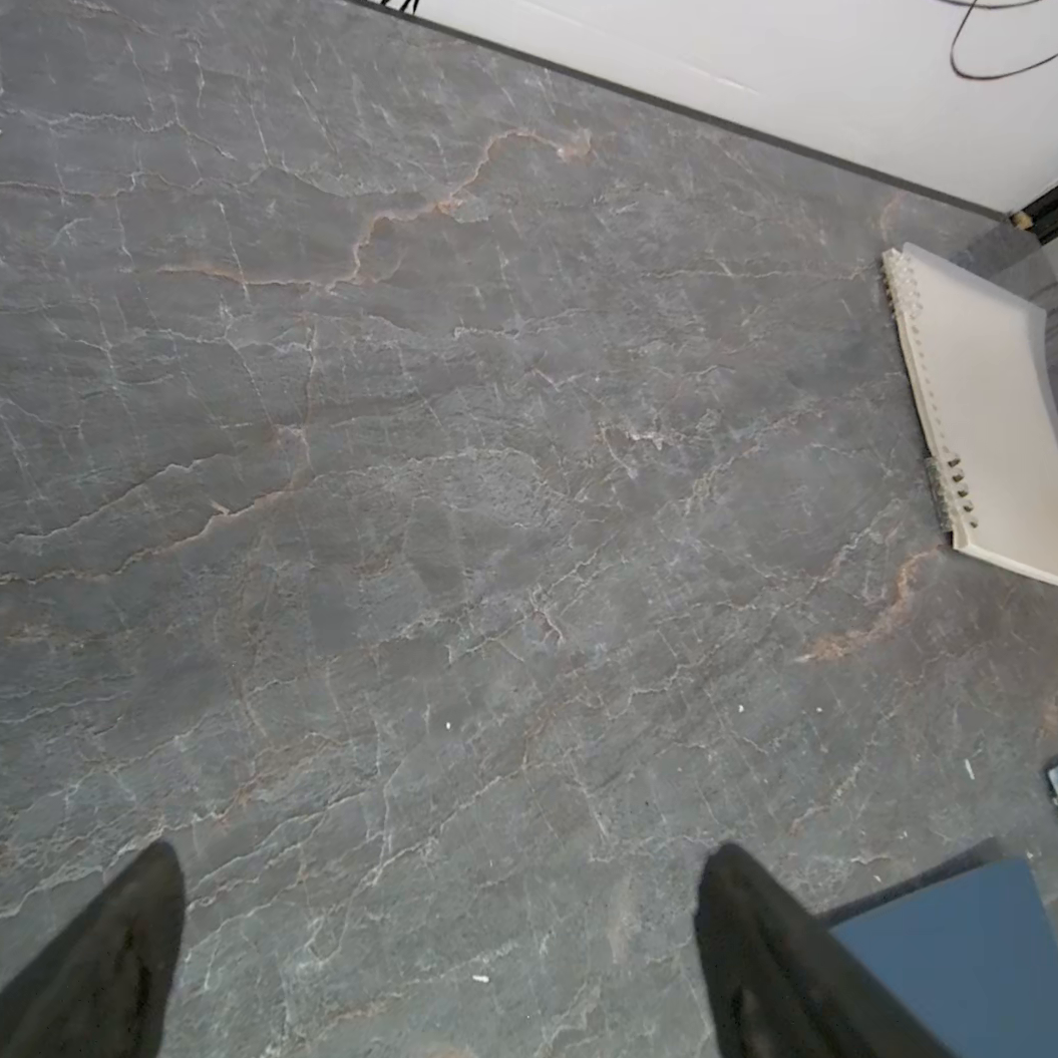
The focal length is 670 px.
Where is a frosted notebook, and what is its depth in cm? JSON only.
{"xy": [1005, 480], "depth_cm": 42.7}
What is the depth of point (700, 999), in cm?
23.8
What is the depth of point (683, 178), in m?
0.41
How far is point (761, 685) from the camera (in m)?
0.30
